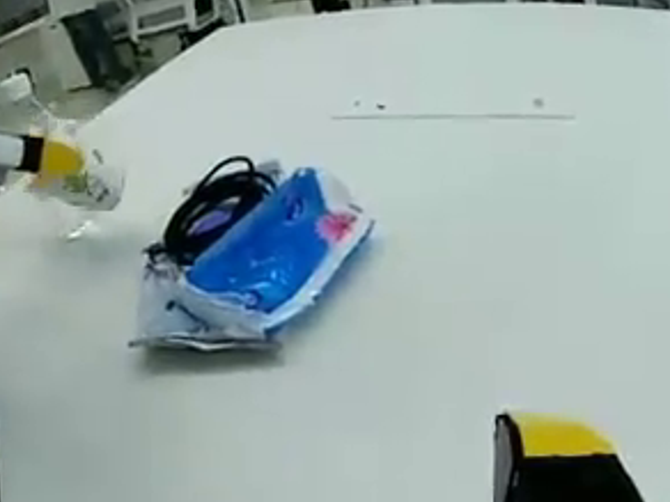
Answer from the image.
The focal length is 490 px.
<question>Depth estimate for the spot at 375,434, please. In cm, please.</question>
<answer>24.9 centimeters.</answer>
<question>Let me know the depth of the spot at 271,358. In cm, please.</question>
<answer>30.1 centimeters.</answer>
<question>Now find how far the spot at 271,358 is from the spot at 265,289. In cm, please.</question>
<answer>4.7 centimeters.</answer>
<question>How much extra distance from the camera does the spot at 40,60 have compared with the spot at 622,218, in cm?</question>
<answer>365.0 centimeters.</answer>
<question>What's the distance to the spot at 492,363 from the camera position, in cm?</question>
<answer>27.3 centimeters.</answer>
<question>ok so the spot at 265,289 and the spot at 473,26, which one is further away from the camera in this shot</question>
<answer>The spot at 473,26.</answer>
